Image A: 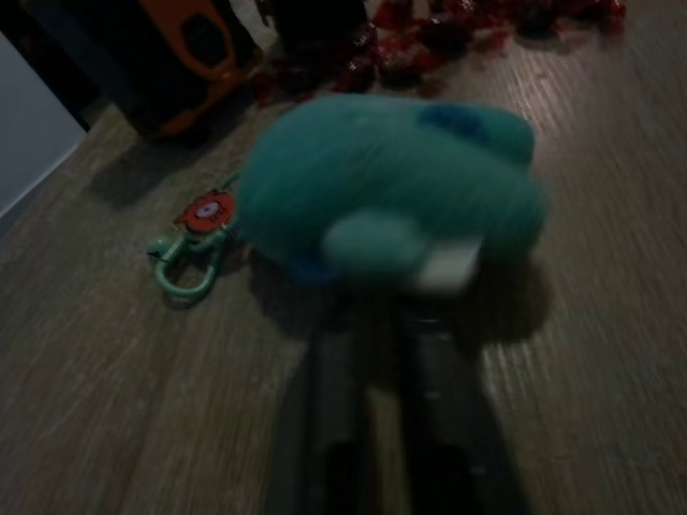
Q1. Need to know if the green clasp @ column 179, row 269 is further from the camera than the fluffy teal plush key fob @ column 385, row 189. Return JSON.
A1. {"value": true}

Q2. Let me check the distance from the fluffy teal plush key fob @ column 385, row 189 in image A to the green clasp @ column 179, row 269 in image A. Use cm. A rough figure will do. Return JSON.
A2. {"value_cm": 10}

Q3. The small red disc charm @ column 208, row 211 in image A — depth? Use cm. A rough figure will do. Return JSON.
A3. {"value_cm": 17}

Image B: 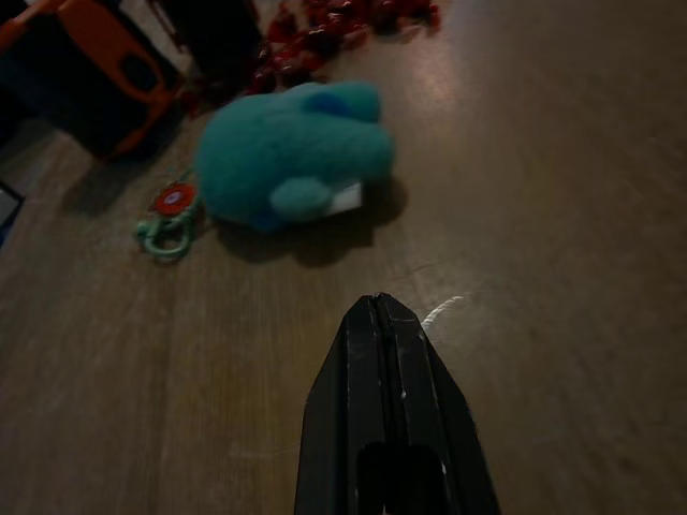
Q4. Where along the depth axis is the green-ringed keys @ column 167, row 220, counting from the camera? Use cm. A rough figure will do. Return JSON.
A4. {"value_cm": 23}

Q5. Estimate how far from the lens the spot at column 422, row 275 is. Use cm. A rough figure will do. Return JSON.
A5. {"value_cm": 16}

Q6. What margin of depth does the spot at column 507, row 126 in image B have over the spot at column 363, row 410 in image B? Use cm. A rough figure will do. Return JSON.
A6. {"value_cm": 12}

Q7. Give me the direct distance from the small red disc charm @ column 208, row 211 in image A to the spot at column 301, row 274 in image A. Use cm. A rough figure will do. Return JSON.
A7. {"value_cm": 7}

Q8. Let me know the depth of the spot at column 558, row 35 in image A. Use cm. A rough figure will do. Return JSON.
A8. {"value_cm": 20}

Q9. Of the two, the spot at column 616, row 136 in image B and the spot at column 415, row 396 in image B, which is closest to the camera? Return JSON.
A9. {"value": "spot at column 415, row 396 in image B"}

